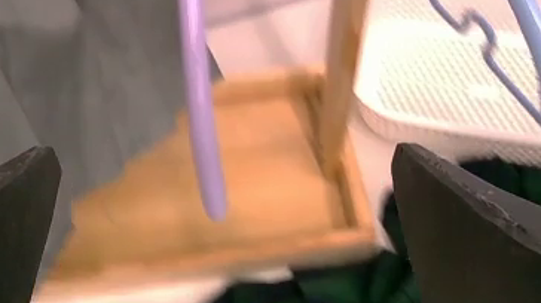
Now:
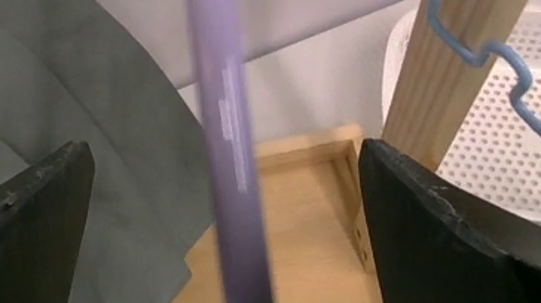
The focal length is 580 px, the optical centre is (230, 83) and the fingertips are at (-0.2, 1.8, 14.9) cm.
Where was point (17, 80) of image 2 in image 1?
out of view
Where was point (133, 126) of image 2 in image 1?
out of view
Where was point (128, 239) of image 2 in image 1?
[132, 85]
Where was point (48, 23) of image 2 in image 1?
out of view
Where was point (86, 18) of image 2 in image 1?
out of view
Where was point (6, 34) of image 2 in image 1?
out of view
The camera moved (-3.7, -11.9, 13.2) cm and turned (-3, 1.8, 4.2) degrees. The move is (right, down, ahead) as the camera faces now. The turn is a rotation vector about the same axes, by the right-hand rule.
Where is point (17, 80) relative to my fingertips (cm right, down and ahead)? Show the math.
In image 1: out of view, so can't triangulate
Depth: about 29.0 cm
Right of the camera = (x - centre x) * depth / focal length = (17 - 230) * 29.0 / 580 = -10.7 cm
Down from the camera = (y - centre y) * depth / focal length = (80 - 83) * 29.0 / 580 = -0.1 cm
From the fingertips = (right, down, depth) - fingertips = (-10.7, -0.1, 29.0) - (-0.2, 1.8, 14.9) = (-10.5, -1.9, 14.1) cm
Between the fingers? no
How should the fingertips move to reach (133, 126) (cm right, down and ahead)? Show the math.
In image 1: out of view, so can't triangulate
Depth: about 35.6 cm
Right of the camera = (x - centre x) * depth / focal length = (133 - 230) * 35.6 / 580 = -6.0 cm
Down from the camera = (y - centre y) * depth / focal length = (126 - 83) * 35.6 / 580 = 2.6 cm
From the fingertips = (right, down, depth) - fingertips = (-6.0, 2.6, 35.6) - (-0.2, 1.8, 14.9) = (-5.8, 0.8, 20.7) cm
Between the fingers? no
